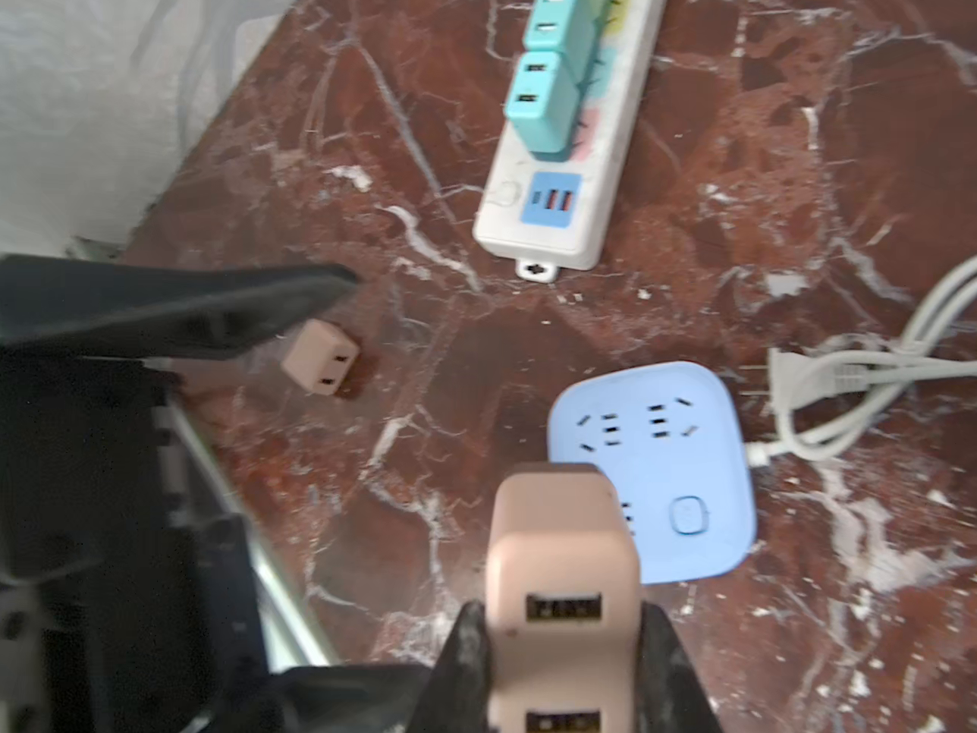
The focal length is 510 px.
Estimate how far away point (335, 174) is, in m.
0.439
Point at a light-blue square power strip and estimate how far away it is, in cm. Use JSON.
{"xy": [648, 423], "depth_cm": 26.5}
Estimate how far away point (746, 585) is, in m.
0.258
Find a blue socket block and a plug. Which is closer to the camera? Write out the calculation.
Blue socket block: pixel (541, 104), depth: about 28.1 cm
Plug: pixel (562, 574), depth: about 8.4 cm
Comparison: 8.4 < 28.1
Closer to the camera: plug
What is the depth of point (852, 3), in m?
0.309
